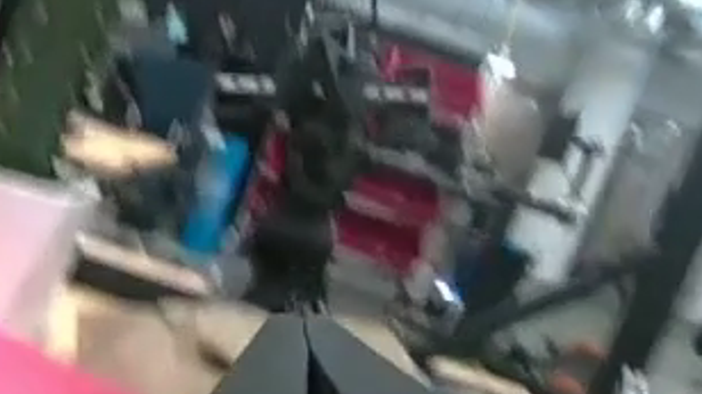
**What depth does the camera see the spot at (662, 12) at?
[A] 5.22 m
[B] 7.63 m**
A

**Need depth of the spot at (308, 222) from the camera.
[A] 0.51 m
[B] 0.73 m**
B

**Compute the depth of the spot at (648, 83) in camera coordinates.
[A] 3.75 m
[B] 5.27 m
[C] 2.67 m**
B

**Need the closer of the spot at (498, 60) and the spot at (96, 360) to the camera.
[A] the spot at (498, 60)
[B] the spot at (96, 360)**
B

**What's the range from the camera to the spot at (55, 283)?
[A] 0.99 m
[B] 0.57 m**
B

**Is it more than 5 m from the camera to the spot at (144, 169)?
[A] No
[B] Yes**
A

